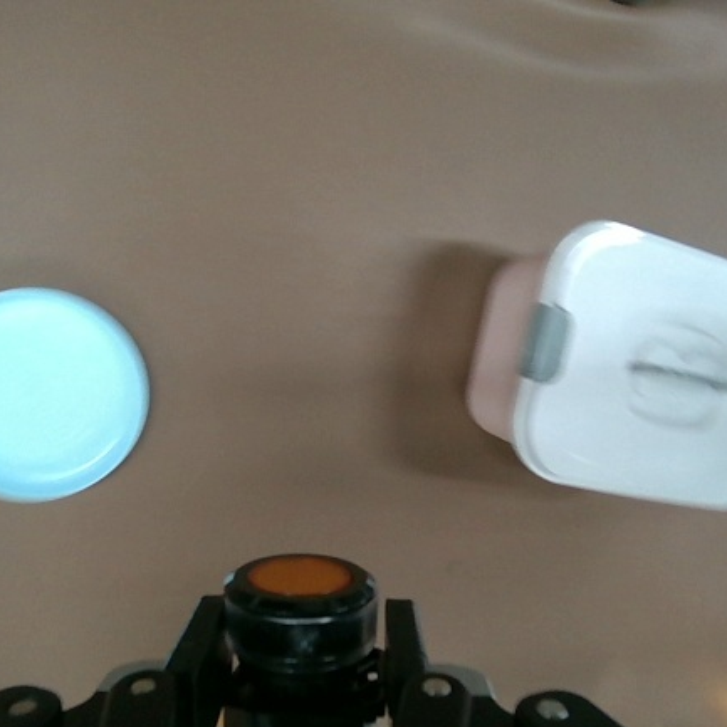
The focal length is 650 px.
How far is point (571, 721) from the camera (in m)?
0.105
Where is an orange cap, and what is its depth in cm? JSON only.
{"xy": [299, 580], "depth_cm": 15.6}
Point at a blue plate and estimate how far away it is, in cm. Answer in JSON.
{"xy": [32, 395], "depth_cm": 57.8}
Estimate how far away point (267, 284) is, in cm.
63.2
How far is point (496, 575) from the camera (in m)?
0.773
